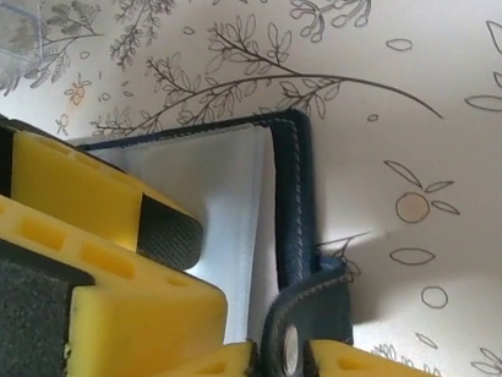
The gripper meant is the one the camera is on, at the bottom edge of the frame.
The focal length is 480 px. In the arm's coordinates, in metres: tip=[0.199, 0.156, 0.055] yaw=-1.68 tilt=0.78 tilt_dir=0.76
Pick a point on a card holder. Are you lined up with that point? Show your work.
Card holder: pixel (311, 309)
Spot straight below the gripper: (285, 361)
Error right in the image: about -0.004 m
Error up in the image: about 0.007 m
Image right, in the arm's axes = (cos(yaw), sin(yaw)) = (cos(-1.68), sin(-1.68)) = (-0.109, -0.994)
Image up, in the arm's axes = (-sin(yaw), cos(yaw)) = (0.994, -0.109)
Move = error right * image right + error up * image up = -0.004 * (-0.109, -0.994) + 0.007 * (0.994, -0.109) = (0.007, 0.003) m
Goal = tip + move = (0.199, 0.156) + (0.007, 0.003) = (0.206, 0.159) m
Distance to move = sqrt(0.007^2 + 0.003^2) = 0.008 m
Lined up (within 0.02 m)? 0.008 < 0.02, so yes
